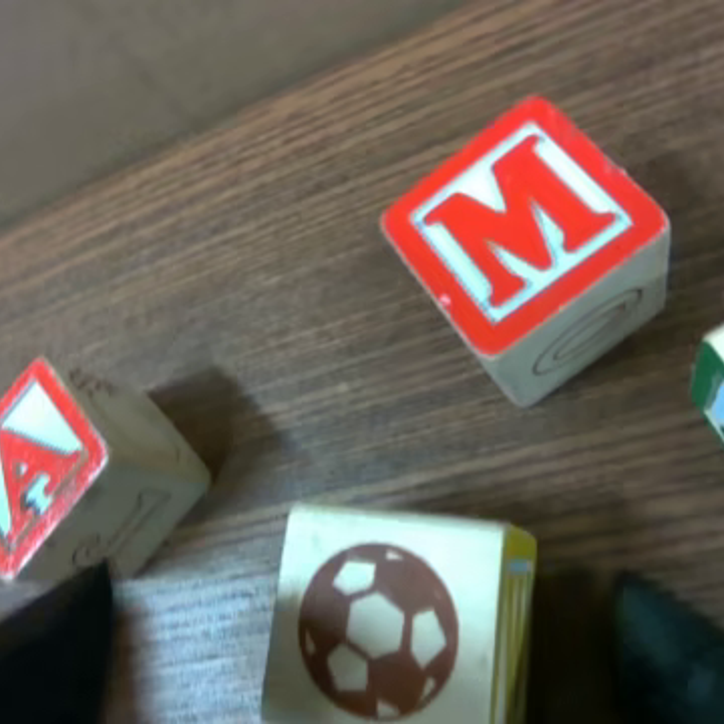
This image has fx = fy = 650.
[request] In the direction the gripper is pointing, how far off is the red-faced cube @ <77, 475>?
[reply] 18 millimetres
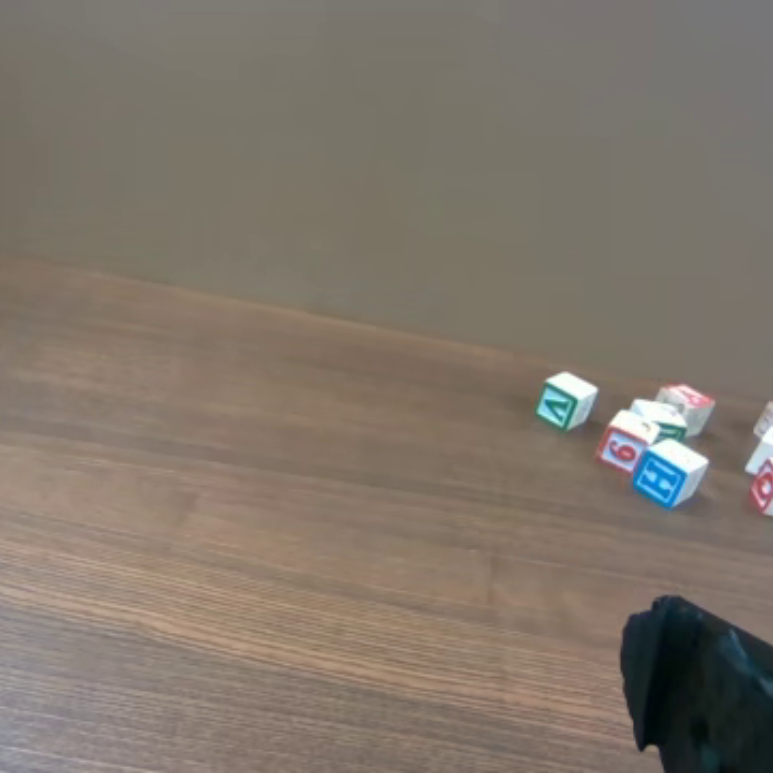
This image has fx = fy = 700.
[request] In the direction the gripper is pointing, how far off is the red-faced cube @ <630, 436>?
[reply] 339 millimetres
